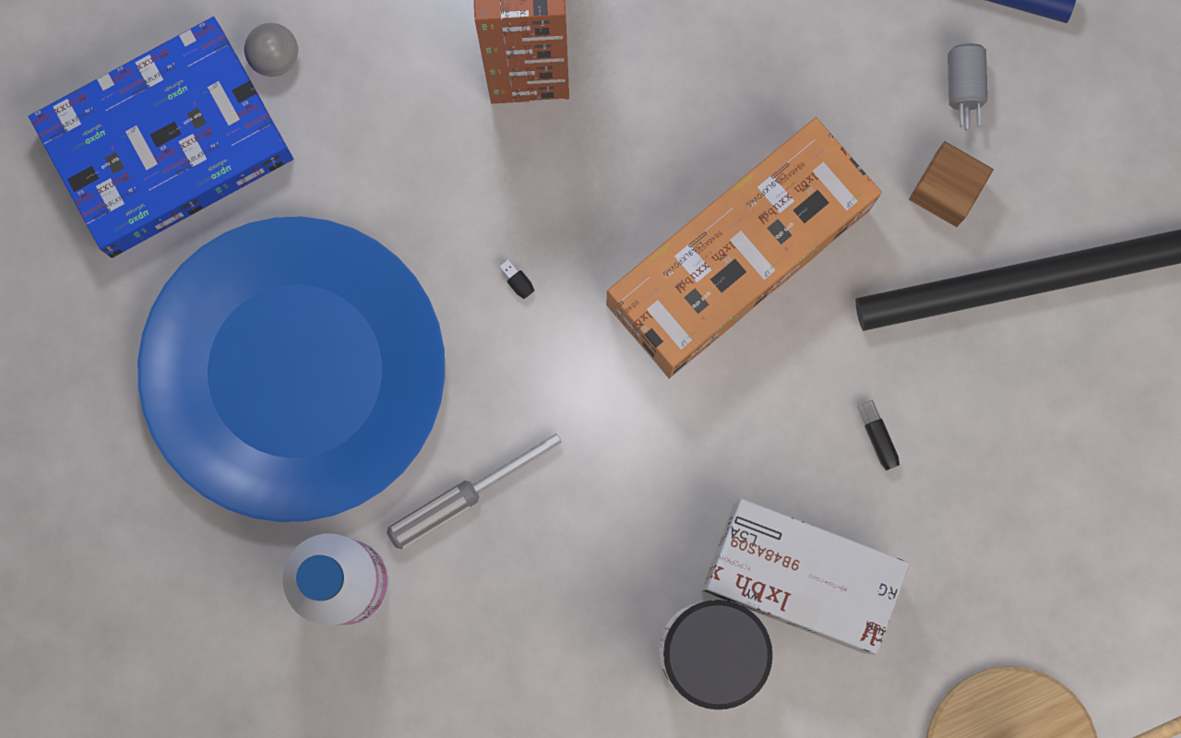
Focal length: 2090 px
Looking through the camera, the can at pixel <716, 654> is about 141 cm away.
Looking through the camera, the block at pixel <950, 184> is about 152 cm away.
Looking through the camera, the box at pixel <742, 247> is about 148 cm away.
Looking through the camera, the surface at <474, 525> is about 153 cm away.
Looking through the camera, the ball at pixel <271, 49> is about 153 cm away.
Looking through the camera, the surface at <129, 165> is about 152 cm away.
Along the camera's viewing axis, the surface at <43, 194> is 156 cm out.
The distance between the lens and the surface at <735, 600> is 145 cm.
